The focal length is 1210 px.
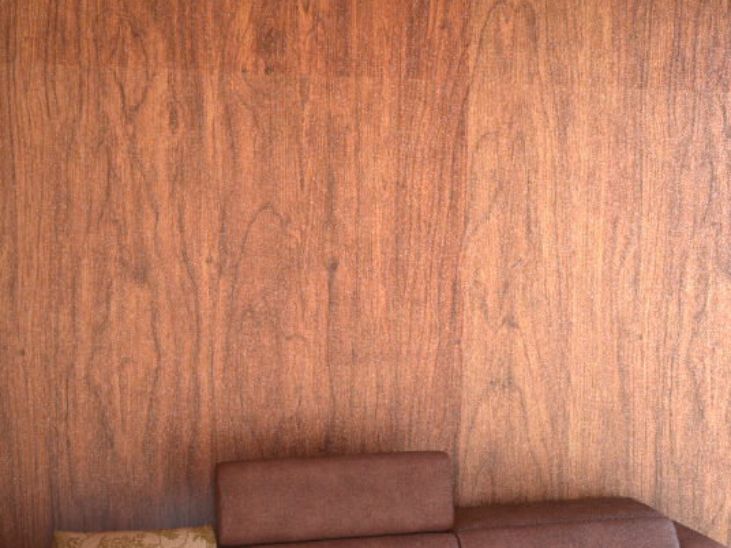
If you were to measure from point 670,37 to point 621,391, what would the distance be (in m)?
1.05

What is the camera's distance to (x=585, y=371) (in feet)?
11.6

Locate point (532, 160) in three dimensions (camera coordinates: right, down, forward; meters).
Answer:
(0.47, -0.32, 3.45)

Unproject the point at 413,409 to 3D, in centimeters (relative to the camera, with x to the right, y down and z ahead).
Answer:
(14, 38, 340)

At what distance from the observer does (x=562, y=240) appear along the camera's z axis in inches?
138

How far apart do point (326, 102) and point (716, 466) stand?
1.65m

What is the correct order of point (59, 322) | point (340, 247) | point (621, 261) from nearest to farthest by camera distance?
1. point (59, 322)
2. point (340, 247)
3. point (621, 261)

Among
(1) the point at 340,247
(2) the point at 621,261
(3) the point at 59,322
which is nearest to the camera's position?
(3) the point at 59,322

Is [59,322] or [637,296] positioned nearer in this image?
[59,322]

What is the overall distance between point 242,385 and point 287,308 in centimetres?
24

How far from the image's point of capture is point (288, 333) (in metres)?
3.27

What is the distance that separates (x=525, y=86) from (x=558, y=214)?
0.38 meters

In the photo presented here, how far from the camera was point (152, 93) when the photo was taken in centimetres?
312

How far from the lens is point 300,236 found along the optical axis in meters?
3.26

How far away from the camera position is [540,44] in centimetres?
343

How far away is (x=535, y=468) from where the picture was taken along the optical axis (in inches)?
139

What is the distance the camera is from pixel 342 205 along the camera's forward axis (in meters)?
3.29

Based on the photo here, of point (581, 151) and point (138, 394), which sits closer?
point (138, 394)

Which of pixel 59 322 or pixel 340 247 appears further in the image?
pixel 340 247

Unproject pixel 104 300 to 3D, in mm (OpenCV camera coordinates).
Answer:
(-676, 69, 3124)

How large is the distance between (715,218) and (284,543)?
1596 millimetres

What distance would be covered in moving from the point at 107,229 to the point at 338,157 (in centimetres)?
65

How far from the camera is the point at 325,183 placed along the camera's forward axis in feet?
10.7
